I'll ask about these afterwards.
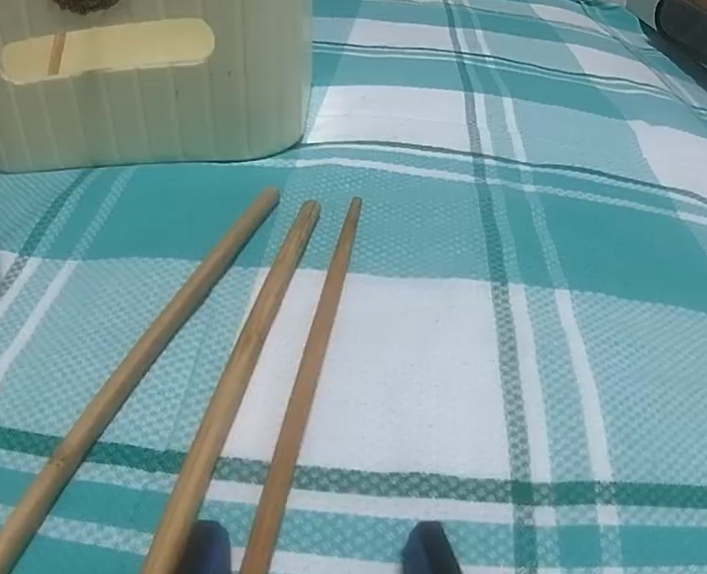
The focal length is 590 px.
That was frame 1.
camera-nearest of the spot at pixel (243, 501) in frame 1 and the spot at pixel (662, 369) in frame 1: The spot at pixel (243, 501) in frame 1.
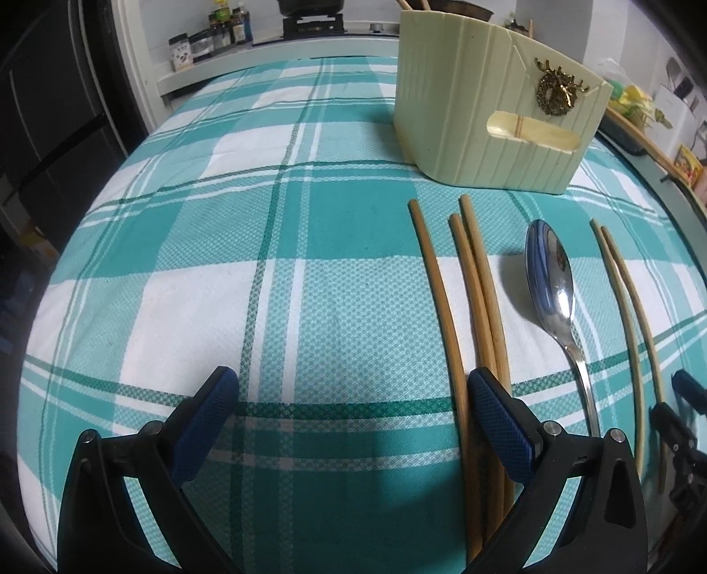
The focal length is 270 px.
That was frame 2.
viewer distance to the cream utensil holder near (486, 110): 124 mm.
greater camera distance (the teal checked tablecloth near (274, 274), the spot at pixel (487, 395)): The teal checked tablecloth near (274, 274).
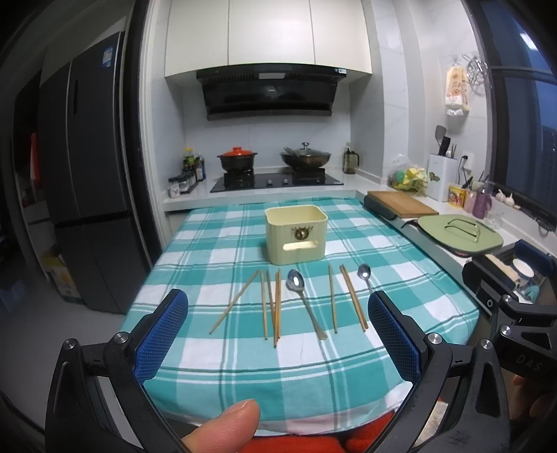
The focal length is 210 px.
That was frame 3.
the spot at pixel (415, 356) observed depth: 57 mm.
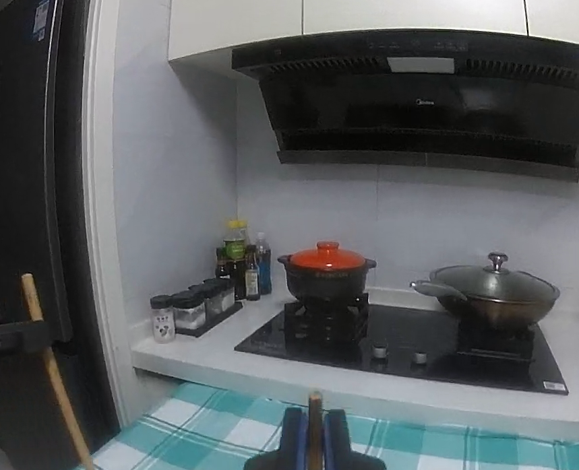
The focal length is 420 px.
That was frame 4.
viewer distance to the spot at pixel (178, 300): 1016 mm.
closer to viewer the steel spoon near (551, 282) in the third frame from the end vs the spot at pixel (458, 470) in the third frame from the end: The spot at pixel (458, 470) in the third frame from the end.
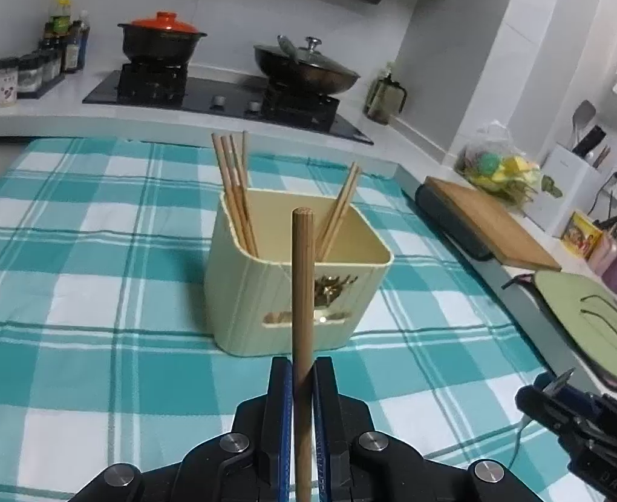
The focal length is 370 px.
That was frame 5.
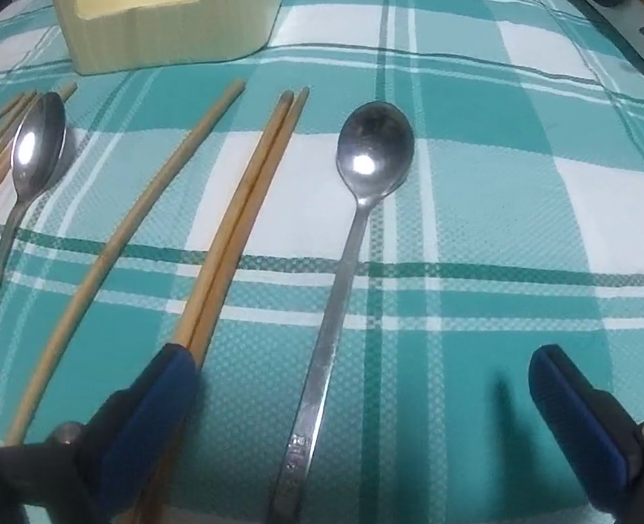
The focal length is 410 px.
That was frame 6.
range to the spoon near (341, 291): 153 mm.
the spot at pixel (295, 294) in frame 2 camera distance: 133 mm.
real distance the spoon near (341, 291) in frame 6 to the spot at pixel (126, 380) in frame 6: 89 mm.
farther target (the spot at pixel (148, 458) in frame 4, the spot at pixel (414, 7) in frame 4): The spot at pixel (414, 7) in frame 4.
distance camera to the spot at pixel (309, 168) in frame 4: 1331 mm.
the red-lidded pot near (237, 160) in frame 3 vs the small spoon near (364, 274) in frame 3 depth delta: 678 mm.
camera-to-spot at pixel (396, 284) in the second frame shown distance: 136 mm.
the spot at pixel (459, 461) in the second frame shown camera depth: 90 mm.
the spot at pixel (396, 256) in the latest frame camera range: 161 mm.
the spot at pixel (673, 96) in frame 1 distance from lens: 392 mm.
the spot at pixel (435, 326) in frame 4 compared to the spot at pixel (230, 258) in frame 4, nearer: The spot at pixel (435, 326) in frame 4.
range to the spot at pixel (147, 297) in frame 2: 133 mm.
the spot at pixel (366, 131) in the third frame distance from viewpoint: 1269 mm.
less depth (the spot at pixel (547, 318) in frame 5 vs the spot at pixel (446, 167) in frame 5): The spot at pixel (547, 318) in frame 5.
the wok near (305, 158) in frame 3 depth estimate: 1181 mm.
